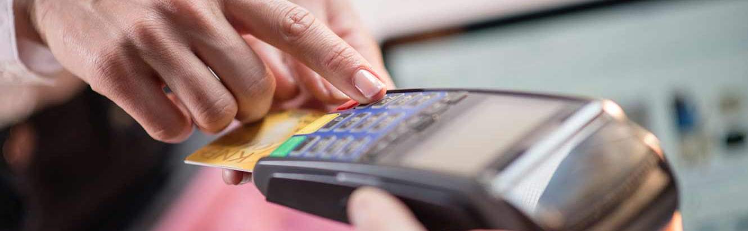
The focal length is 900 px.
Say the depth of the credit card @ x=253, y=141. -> roughly 0.370 m
